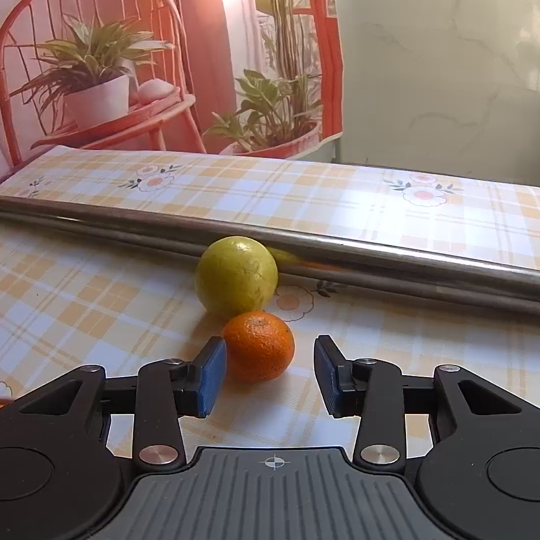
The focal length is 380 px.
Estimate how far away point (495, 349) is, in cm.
17.7
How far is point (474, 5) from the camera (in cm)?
84.2
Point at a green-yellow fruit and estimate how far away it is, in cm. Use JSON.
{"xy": [235, 273], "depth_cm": 19.7}
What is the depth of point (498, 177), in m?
1.154
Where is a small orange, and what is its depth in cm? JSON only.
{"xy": [260, 346], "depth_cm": 17.4}
